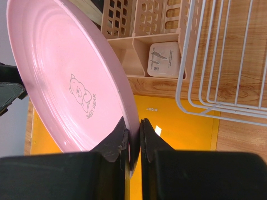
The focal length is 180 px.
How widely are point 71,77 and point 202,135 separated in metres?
0.240

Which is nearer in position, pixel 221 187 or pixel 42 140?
pixel 221 187

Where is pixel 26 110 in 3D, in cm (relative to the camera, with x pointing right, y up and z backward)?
(-44.4, -4.4, -74.4)

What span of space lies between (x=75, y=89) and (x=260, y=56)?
271 mm

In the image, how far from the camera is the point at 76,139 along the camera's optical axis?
0.231m

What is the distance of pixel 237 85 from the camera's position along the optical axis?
0.283 meters

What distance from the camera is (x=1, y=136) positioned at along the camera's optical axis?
2.282ft

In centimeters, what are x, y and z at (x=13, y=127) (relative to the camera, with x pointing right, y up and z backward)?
(-47.9, -10.9, -72.2)

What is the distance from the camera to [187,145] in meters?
0.329

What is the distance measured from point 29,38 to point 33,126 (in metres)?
0.557

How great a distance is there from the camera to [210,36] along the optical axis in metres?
0.306

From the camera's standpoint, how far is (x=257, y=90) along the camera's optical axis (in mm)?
268

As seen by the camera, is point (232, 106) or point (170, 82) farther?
point (170, 82)

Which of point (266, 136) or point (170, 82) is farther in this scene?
point (170, 82)

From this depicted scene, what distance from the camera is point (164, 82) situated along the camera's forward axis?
14.25 inches

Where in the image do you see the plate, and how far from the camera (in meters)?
[74,74], 0.187 meters

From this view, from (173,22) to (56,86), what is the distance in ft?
0.841

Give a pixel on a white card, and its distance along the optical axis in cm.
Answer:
(164, 58), 29.1 cm

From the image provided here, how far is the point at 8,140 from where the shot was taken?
0.714 m
